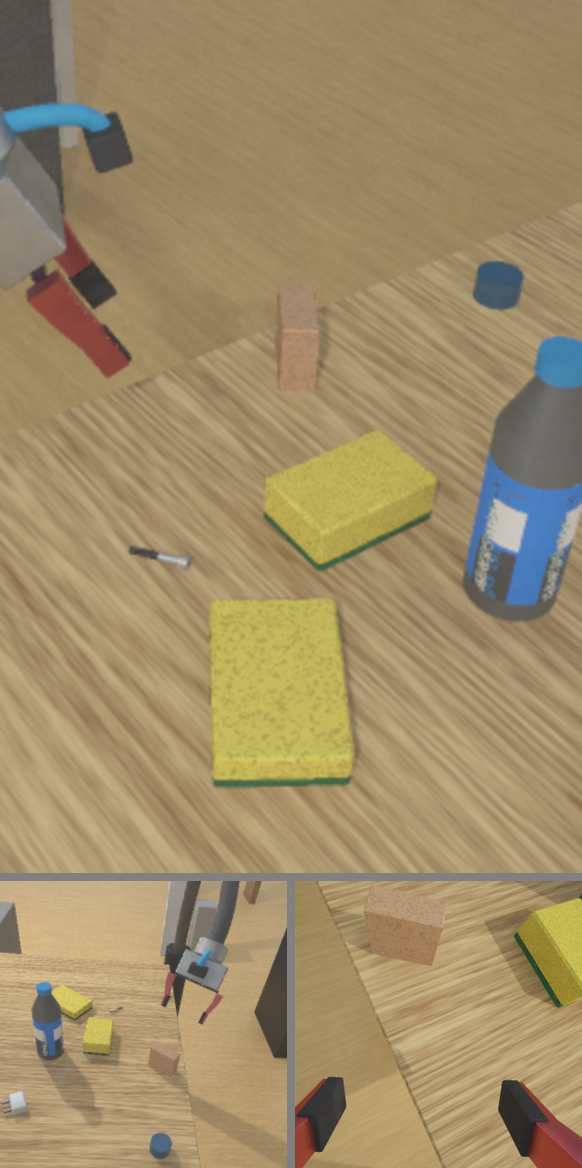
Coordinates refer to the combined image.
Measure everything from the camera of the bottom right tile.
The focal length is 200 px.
The fingertips will meet the sponge located at [570, 952] after a gripper-frame move of 138 millimeters right, 84 millimeters up and 99 millimeters forward.
In the photo, the box located at [403, 924] is found to the left of the gripper.
Seen from the camera, the box located at [403, 924] lies at a depth of 157 millimeters.
In the tool frame, the up-or-down offset from the tool line to the box located at [403, 924] is 104 millimeters up.
